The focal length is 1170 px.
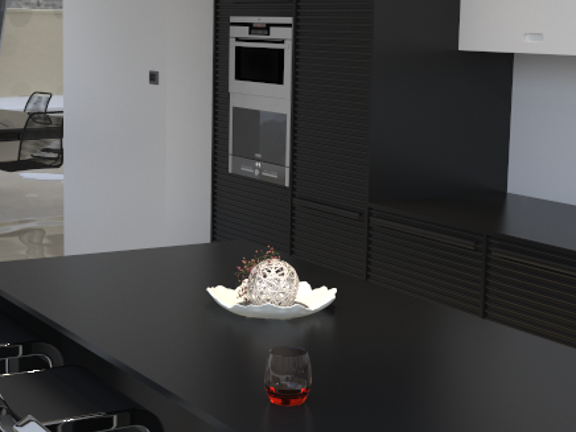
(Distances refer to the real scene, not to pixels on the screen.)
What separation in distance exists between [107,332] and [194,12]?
137 inches

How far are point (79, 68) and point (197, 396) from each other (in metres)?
4.97

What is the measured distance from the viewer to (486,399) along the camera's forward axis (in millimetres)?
2434

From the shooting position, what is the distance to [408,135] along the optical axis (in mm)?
5187

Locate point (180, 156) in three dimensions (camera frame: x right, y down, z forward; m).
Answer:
(-0.57, -0.31, 6.18)

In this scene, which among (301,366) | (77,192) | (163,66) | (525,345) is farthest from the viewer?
(77,192)

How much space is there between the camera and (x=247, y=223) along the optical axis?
6.02 meters

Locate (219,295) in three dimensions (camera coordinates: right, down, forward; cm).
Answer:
(-19, 22, 321)

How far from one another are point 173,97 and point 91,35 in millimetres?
1067

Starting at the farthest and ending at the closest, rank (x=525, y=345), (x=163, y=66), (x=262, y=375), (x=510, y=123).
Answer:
(x=163, y=66), (x=510, y=123), (x=525, y=345), (x=262, y=375)

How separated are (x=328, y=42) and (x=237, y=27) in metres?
0.80

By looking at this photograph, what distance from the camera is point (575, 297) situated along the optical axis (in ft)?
13.6

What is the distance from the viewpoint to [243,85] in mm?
5943

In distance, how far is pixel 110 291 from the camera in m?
3.33

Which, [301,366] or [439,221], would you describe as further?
[439,221]

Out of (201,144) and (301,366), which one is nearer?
(301,366)

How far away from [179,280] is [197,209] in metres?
2.82

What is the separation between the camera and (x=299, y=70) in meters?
5.52

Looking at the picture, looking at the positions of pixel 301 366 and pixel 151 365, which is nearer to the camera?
pixel 301 366

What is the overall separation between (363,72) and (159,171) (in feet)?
5.12

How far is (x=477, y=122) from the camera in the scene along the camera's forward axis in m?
5.39

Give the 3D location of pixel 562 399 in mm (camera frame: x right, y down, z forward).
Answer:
(570, 382, 2447)

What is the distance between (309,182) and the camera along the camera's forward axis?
5.51 meters
